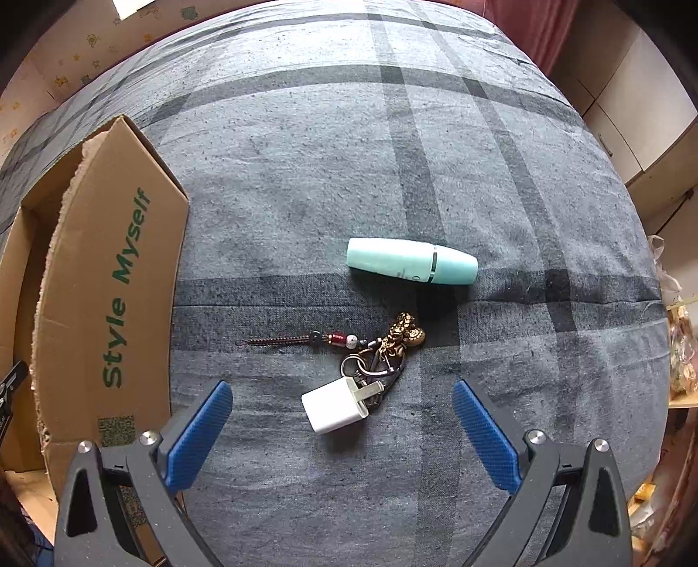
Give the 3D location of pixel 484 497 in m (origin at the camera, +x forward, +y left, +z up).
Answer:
(0.136, -0.101, -0.140)

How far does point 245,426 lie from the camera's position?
0.514 ft

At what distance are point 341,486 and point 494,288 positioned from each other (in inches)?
6.77

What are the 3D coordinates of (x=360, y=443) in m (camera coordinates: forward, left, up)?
(0.155, -0.010, -0.089)

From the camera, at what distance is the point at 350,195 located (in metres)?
0.197

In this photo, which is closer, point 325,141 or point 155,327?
point 155,327

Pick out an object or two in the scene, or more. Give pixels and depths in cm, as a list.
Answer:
- brass charm [384,353]: 16.7 cm
- grey plaid bedspread [349,175]: 20.2 cm
- mint-green capsule-shaped case [412,261]: 16.4 cm
- small white charger cube [334,406]: 14.2 cm

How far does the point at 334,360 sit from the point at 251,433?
0.075 metres

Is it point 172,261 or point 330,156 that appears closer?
point 172,261

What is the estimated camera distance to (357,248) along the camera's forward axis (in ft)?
0.562

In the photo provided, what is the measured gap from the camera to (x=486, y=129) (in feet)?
0.712

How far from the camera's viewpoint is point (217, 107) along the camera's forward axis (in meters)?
0.236

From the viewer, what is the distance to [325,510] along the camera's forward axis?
141mm

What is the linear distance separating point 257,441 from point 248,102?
340 mm

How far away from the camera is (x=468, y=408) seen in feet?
0.314

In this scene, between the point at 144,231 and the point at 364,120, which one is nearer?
the point at 144,231

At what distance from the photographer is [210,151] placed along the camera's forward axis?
0.701 feet

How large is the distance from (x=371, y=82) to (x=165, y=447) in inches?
14.34
